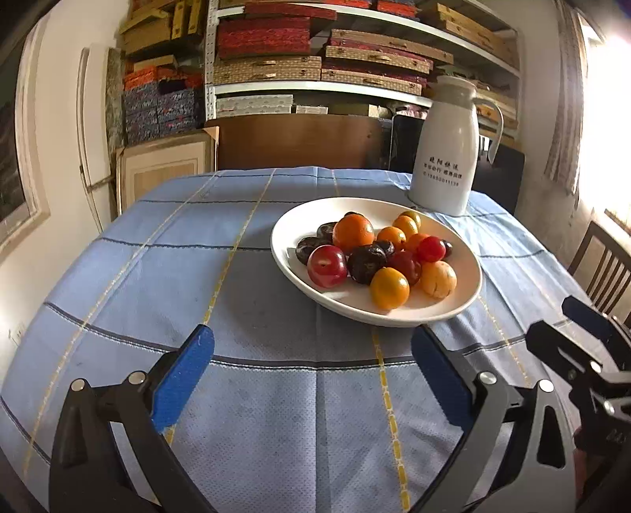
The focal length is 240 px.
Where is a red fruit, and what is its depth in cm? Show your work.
Pixel: (327, 271)
Edge pixels: (323, 245), (330, 287)
Size in the image = √((330 - 323)² + (287 - 245)²) = 43 px
Real size ≈ 4.0 cm
Depth = focal length × real size / size in the image = 240 × 4.0 / 43 = 22.3 cm
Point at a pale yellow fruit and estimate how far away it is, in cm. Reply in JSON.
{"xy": [437, 282], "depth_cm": 22.3}
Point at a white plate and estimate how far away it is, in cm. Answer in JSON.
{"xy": [379, 214], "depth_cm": 37.8}
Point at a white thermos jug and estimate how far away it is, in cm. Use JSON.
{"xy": [448, 148], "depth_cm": 38.7}
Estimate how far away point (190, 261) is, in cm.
28.8
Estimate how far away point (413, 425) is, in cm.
13.6
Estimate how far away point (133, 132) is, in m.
1.018
